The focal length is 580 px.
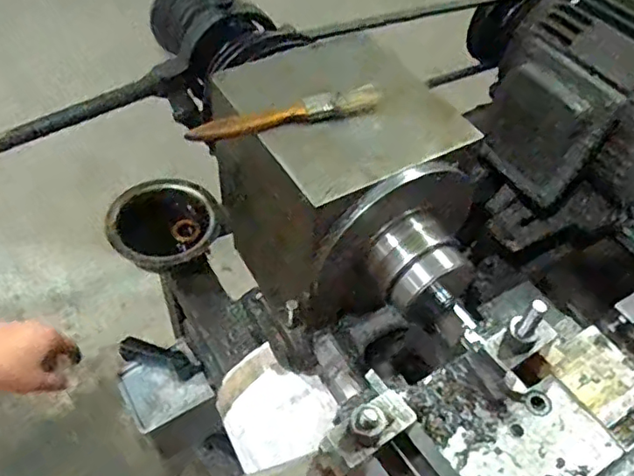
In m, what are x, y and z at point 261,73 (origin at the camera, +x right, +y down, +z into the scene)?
(-0.048, -0.142, 0.500)

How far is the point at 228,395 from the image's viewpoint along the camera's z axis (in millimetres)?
629

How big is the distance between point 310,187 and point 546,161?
319 mm

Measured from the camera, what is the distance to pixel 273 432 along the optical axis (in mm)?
587

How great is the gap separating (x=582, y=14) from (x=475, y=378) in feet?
1.42

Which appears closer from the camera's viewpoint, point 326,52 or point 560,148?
point 326,52

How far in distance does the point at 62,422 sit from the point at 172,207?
0.87 meters

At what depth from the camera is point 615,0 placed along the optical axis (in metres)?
0.62

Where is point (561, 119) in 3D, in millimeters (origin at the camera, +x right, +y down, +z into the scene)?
(244, -118, 581)

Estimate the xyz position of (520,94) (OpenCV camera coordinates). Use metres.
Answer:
(0.218, -0.154, 0.623)

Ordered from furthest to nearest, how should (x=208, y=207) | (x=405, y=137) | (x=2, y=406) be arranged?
(x=2, y=406) > (x=208, y=207) > (x=405, y=137)

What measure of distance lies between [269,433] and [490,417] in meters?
0.26

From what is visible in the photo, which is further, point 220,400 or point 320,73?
point 220,400

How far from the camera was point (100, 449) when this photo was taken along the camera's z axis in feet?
4.31

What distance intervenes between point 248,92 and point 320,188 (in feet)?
0.45

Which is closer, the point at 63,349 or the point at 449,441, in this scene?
the point at 449,441

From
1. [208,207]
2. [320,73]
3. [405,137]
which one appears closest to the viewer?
[405,137]

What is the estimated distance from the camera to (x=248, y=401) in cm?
60.7

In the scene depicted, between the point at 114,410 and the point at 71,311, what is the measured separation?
0.31 metres

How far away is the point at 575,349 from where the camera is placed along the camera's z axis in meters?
0.49

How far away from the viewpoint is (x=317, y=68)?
1.659 ft

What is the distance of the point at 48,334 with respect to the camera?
0.57m

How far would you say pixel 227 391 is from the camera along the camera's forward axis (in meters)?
0.63
